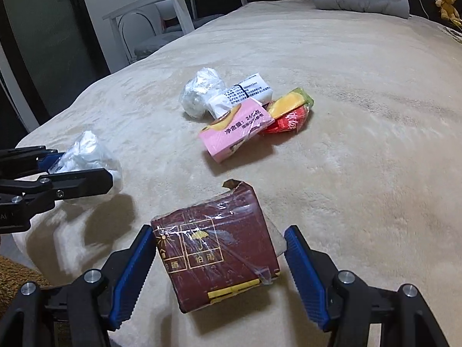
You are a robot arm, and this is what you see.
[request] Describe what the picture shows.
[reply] Black robot grippers with blue pads reach over a beige fabric surface, with a maroon box in front and a pink packet, a white packet, a red and yellow item and crumpled white pieces further back.
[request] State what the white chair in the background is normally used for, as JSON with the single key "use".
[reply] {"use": "sitting on"}
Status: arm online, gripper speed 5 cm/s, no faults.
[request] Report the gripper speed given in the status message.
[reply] The gripper speed is 5 cm/s.
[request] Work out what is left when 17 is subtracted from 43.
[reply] Subtracting 17 from 43 leaves 26.
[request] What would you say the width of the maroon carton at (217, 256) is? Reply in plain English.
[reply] I'd say 5.2 cm.
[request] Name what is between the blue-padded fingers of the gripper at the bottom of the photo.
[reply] A maroon box
